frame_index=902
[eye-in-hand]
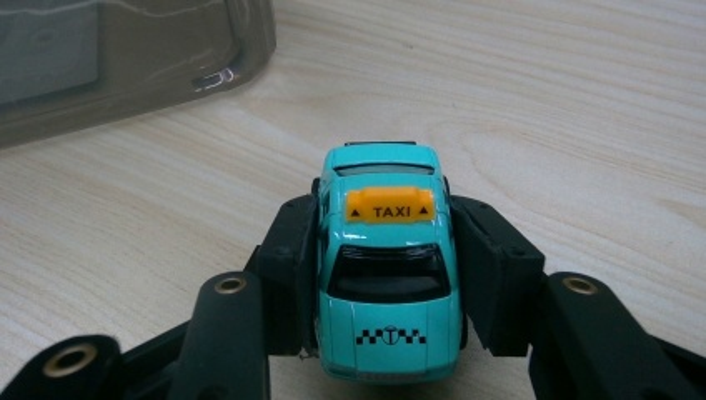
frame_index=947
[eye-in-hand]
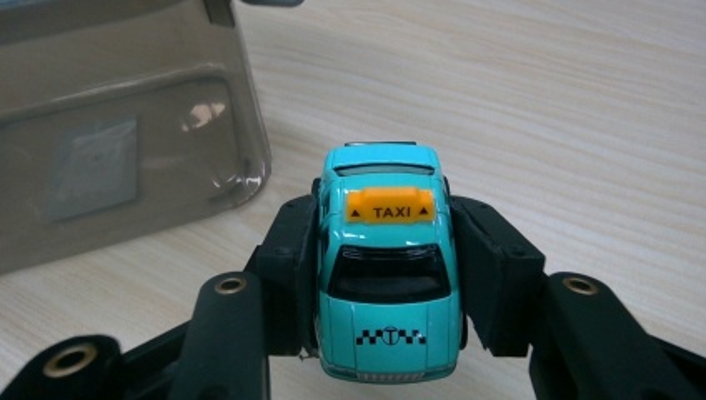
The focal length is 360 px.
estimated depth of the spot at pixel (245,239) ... 7.4in
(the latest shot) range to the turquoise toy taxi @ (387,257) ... 3.3in
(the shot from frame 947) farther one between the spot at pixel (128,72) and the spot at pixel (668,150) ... the spot at pixel (128,72)
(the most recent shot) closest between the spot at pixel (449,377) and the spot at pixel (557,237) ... the spot at pixel (449,377)
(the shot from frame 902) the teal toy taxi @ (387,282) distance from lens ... 2.9in
